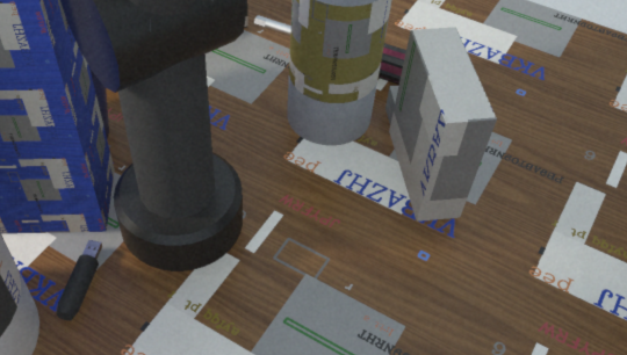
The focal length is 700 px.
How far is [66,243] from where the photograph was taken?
1.385ft

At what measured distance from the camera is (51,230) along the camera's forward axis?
42.3 cm

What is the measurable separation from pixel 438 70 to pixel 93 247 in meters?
0.227

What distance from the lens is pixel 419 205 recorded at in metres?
0.440

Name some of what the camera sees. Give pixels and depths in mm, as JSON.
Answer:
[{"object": "box", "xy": [439, 123], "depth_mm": 393}, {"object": "plug", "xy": [79, 282], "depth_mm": 391}]

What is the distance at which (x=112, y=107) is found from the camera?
0.501 meters

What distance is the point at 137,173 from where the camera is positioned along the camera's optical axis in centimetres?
38.1

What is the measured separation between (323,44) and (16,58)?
17.9cm

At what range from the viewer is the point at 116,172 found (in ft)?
1.514

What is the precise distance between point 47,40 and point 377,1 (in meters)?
0.187

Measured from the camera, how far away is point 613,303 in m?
0.420

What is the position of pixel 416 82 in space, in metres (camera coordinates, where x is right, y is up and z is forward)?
(0.061, 0.057, 0.429)

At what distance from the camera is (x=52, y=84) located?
33.5 centimetres

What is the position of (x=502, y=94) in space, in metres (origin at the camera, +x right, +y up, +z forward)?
(0.139, 0.061, 0.533)
